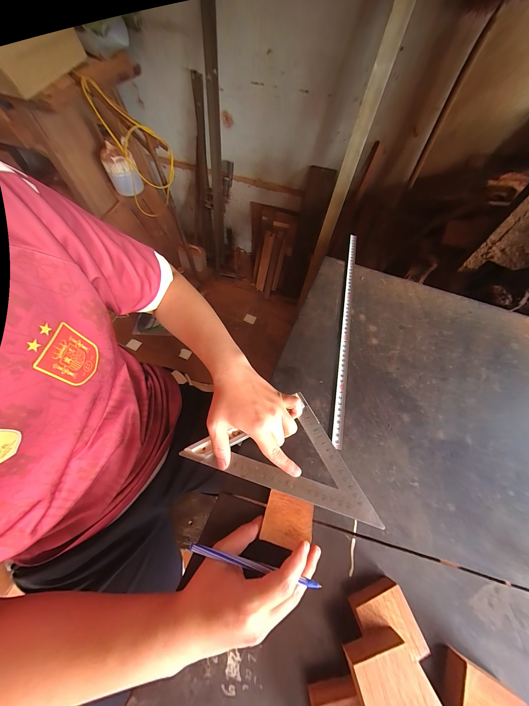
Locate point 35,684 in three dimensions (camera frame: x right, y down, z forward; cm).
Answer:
(-20.7, 29.8, 21.2)

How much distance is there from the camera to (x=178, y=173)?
5.035ft

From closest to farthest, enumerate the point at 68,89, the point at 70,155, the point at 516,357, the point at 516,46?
1. the point at 516,357
2. the point at 516,46
3. the point at 68,89
4. the point at 70,155

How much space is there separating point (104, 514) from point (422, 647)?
43.4cm

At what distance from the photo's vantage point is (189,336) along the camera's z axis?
36.4cm

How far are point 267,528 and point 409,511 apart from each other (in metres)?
0.196

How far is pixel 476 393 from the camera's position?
40.0 cm

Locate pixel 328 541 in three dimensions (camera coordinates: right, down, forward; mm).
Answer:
(82, 240, 301)

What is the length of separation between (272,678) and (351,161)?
3.809 ft

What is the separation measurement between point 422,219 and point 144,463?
1449 mm

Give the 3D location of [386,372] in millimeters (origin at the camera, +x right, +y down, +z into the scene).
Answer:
(213, 35, 410)

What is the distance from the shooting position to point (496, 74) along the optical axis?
0.709 m

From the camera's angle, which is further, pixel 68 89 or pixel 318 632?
pixel 68 89

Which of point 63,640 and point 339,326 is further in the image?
point 339,326

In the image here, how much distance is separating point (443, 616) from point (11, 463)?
0.498m

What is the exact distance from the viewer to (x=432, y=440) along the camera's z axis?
1.183 ft

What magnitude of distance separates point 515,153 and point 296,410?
126.6cm

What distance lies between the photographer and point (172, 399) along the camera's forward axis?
47.4 cm

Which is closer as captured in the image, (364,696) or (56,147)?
(364,696)

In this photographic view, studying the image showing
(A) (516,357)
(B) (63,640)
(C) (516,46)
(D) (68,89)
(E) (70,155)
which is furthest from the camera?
(E) (70,155)

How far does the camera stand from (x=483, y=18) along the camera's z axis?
651 mm

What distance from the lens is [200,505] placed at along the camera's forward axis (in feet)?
1.780

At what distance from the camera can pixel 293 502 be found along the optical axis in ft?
0.971
